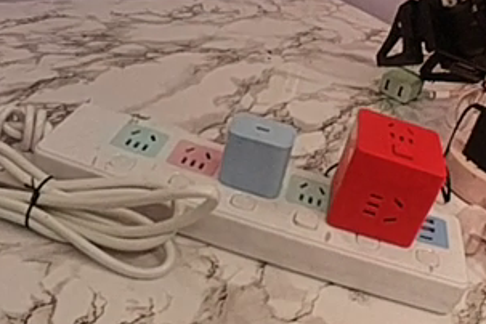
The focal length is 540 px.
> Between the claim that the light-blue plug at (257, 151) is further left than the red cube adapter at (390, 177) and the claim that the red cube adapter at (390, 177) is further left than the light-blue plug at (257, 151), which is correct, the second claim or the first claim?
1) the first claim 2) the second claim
1
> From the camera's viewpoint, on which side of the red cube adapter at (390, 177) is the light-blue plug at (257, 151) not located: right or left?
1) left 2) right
2
